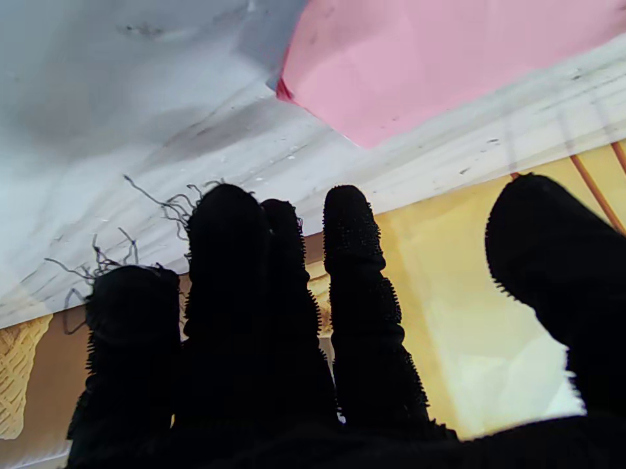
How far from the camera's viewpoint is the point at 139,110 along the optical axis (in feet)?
0.42

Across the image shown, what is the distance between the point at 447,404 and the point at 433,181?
273 mm

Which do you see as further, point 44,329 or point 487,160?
point 44,329

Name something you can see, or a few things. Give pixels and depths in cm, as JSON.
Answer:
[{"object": "pink sheet", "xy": [439, 59], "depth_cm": 15.6}]

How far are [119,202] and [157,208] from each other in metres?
0.03

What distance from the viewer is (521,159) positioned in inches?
17.59

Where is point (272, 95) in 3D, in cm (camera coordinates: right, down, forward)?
(-1.7, -5.7, 14.6)

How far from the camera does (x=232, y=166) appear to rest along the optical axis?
0.665 feet

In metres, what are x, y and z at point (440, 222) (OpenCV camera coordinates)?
(0.180, -0.017, 0.516)

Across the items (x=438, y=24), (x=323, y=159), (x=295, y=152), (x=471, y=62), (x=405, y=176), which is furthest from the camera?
(x=405, y=176)

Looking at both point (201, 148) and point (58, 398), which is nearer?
point (201, 148)

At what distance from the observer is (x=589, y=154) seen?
53.2 cm

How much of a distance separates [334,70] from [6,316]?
1.786ft

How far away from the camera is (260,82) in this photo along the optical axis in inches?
5.30

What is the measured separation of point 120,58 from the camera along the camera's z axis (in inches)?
4.04

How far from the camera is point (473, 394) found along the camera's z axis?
1.464 feet

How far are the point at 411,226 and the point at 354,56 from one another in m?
0.41

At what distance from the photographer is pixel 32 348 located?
1.752 feet
